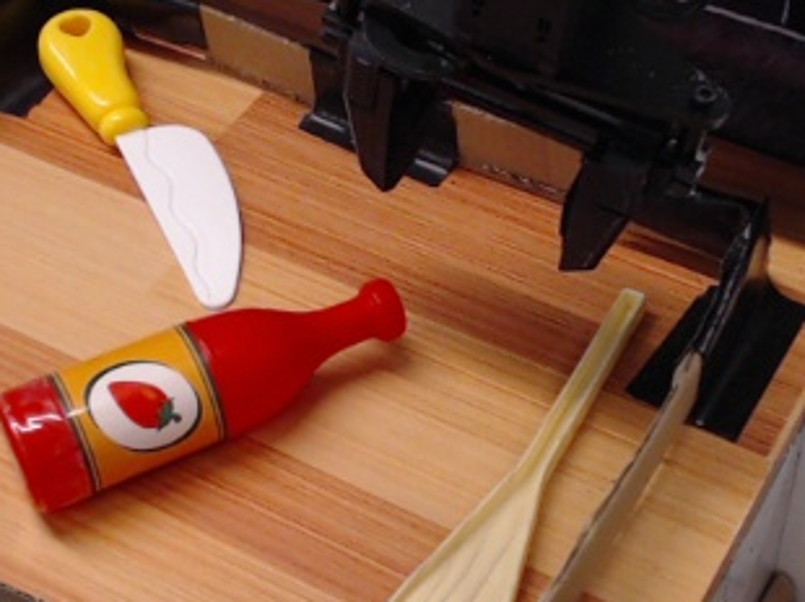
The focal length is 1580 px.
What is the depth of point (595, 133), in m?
0.379
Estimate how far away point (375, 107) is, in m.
0.395
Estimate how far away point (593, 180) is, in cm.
37.8
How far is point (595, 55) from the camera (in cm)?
36.8
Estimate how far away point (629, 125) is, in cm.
37.1
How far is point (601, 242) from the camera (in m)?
0.396
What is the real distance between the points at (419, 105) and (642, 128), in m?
0.073
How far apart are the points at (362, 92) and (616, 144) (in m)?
0.066
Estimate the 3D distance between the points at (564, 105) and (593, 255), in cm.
4.2
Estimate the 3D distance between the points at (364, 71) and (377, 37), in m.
0.009
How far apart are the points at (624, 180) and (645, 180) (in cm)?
0.7
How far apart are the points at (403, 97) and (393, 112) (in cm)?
0.6
